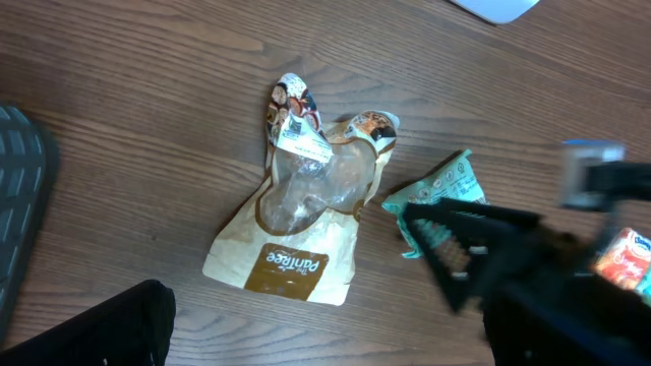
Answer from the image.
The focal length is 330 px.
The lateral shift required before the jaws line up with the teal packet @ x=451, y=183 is thirteen centimetres right.
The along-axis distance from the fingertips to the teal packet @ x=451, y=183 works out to twenty-five centimetres.
